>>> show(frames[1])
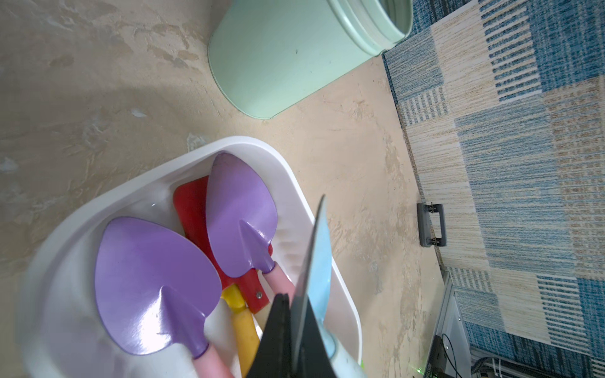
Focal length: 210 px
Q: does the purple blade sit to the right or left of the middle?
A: Left.
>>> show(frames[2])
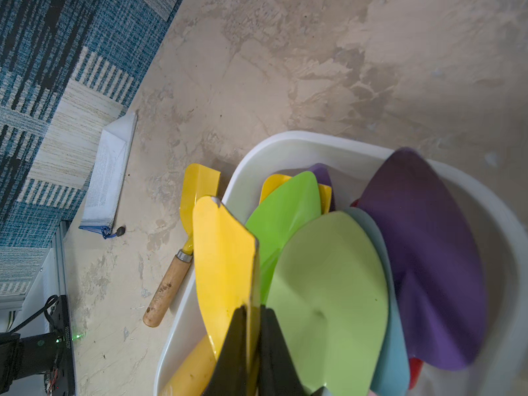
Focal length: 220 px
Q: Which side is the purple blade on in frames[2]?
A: Right.
